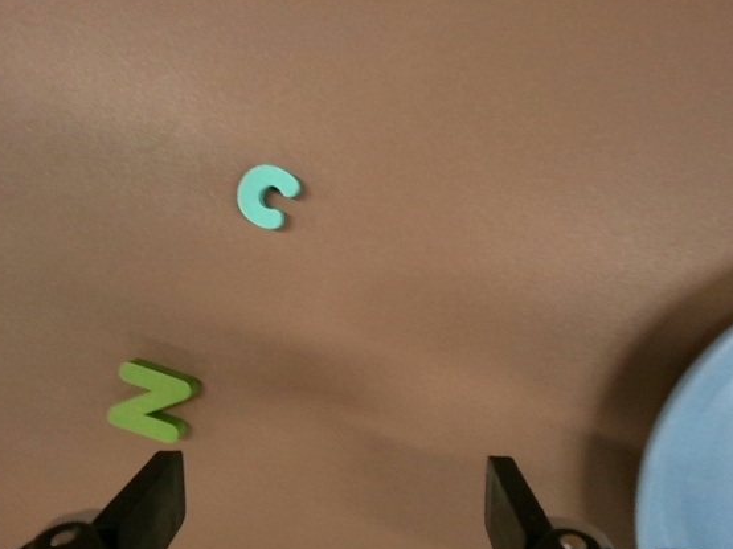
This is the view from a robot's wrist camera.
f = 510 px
**Question:** Find the depth of the spot at column 314, row 114.
a. 2040mm
b. 955mm
c. 209mm
d. 447mm
**Answer:** c.

**Question:** Compute the depth of the blue plate seen at column 720, row 480 in camera coordinates.
a. 215mm
b. 1020mm
c. 99mm
d. 468mm
**Answer:** a.

**Question:** So how far away from us is the spot at column 664, row 192 in this picture?
a. 357mm
b. 207mm
**Answer:** b.

**Question:** What's the distance between the spot at column 597, row 171 and the spot at column 31, row 322?
a. 435mm
b. 759mm
c. 249mm
**Answer:** c.

